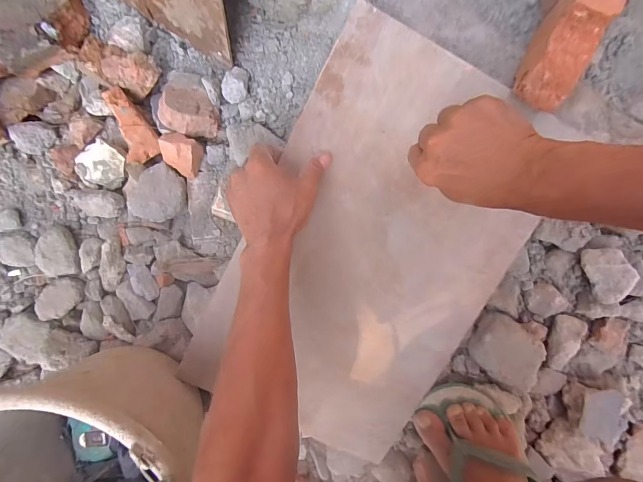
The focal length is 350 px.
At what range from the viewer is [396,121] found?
0.393m

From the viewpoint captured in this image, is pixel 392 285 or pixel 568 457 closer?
pixel 392 285

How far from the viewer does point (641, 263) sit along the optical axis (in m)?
0.453

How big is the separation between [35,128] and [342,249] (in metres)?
0.429

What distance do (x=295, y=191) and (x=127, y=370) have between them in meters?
0.288

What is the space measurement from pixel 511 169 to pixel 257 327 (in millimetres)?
228

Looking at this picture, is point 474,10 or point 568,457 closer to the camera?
point 474,10

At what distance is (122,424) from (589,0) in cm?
56.0

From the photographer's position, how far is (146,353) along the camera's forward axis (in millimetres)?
453

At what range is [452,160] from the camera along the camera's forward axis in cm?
29.0

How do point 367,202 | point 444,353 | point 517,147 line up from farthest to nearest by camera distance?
point 444,353 → point 367,202 → point 517,147

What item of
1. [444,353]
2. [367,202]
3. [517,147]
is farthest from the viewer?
[444,353]

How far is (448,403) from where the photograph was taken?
1.525ft

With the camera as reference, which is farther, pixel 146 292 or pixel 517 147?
pixel 146 292

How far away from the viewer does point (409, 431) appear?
1.635 feet

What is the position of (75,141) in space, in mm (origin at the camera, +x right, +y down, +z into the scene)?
(-329, -132, 464)

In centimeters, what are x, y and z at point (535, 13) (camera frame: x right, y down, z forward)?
(24.6, -26.2, 43.1)

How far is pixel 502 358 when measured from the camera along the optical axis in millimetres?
449

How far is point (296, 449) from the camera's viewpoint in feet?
0.930

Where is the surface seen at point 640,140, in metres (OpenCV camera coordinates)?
(0.362, -0.114, 0.426)

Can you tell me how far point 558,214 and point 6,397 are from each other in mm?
445

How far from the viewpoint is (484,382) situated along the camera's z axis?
479mm

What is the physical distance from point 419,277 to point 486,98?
0.205 m
